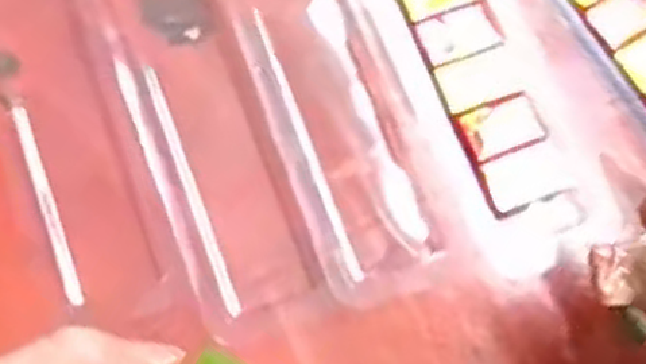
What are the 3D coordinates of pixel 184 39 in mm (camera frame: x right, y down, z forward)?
(-46, -48, 345)

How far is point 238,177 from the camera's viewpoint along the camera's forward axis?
33.3 cm

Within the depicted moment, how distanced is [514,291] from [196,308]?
9.8cm

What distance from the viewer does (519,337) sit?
12.86 inches

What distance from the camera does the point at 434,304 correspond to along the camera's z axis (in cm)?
32.7

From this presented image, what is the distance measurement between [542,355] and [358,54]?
10.9cm

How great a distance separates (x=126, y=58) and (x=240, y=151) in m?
0.05

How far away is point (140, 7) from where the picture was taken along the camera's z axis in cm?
34.6

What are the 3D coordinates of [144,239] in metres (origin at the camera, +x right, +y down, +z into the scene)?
(-0.055, 0.018, 0.321)

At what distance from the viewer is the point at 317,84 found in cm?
34.3

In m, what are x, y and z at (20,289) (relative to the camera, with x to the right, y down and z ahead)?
(-0.089, 0.032, 0.304)

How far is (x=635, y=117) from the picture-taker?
0.35 m

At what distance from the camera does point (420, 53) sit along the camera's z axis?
344 millimetres

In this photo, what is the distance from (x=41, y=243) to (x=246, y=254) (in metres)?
0.06

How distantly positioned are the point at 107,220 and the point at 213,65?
0.208 feet

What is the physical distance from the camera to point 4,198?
318mm

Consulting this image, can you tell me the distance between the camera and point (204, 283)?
318mm

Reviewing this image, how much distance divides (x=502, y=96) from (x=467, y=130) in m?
0.02
